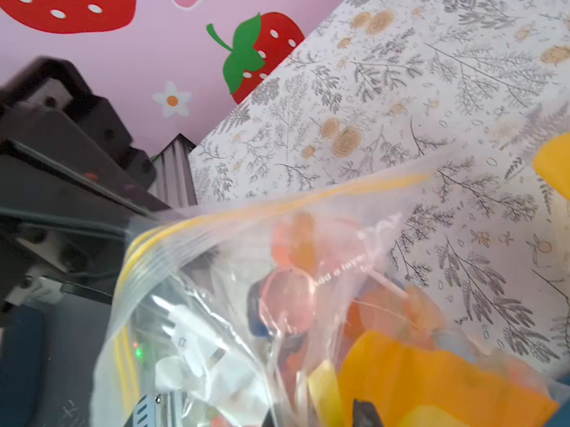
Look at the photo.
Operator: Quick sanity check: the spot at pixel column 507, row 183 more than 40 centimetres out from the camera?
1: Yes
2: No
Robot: 2: No
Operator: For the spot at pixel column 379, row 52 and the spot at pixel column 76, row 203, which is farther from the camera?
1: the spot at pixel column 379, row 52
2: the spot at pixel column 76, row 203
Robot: 1: the spot at pixel column 379, row 52
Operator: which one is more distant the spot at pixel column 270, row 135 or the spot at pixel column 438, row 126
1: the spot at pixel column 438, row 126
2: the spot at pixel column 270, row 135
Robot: 2: the spot at pixel column 270, row 135
